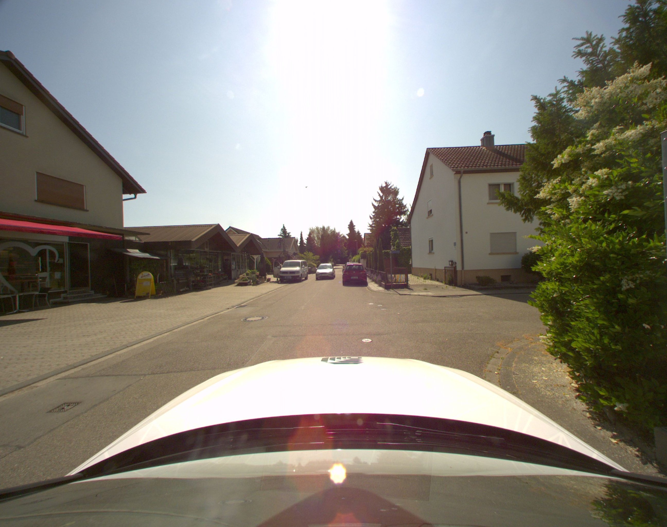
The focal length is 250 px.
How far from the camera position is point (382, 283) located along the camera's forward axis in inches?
595

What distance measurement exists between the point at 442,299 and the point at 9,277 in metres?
17.9

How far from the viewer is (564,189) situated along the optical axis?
3.04 meters

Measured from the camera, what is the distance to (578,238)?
8.06ft

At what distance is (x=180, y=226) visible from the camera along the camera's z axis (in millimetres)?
18997

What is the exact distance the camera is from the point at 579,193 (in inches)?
104

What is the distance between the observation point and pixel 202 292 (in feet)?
49.5

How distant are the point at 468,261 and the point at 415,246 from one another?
840 centimetres

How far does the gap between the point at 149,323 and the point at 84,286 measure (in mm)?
8840

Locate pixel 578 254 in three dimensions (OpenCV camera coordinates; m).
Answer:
(2.38, -0.07, 2.47)

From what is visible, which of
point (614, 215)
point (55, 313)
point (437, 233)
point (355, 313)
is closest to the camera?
point (614, 215)

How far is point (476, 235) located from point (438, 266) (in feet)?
12.0

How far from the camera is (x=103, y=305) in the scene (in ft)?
35.5

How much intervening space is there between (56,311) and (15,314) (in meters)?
1.08

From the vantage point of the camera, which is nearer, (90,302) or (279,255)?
(90,302)

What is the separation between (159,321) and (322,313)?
5.02 metres

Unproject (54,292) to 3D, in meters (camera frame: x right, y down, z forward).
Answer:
(-12.70, 1.33, 11.19)

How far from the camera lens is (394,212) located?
54013mm

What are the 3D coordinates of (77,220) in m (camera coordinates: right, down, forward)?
(-12.68, -1.98, 12.15)

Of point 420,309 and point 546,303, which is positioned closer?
point 546,303

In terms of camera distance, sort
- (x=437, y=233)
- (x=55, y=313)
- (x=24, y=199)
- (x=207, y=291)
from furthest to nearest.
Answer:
1. (x=437, y=233)
2. (x=207, y=291)
3. (x=24, y=199)
4. (x=55, y=313)

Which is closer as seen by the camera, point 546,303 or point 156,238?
point 546,303

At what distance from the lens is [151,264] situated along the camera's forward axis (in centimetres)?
1446
